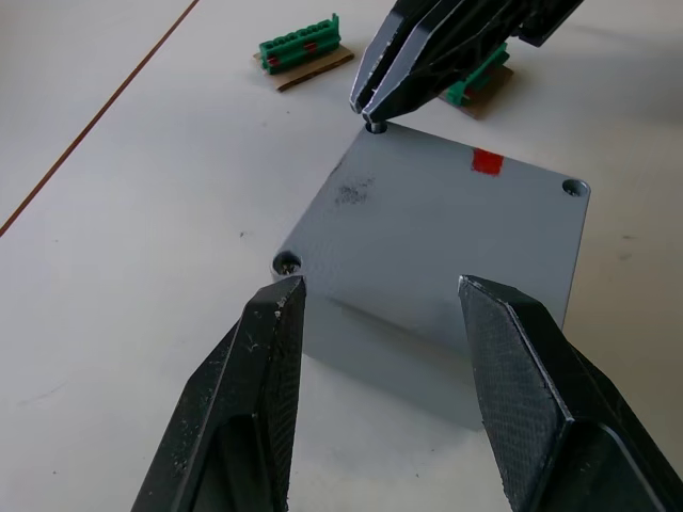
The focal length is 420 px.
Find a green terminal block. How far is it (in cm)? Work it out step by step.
Position in the image: (300, 47)
Edge pixels: (261, 61), (338, 30)
Apparent size = sqrt((338 - 261)**2 + (61 - 30)**2) = 83 px
Actual size ~ 4.7 cm
Depth = focal length * actual size / apparent size = 420 * 4.7 / 83 = 23.8 cm
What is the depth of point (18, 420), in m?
0.147
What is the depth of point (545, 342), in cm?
6.7
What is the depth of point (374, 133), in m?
0.144
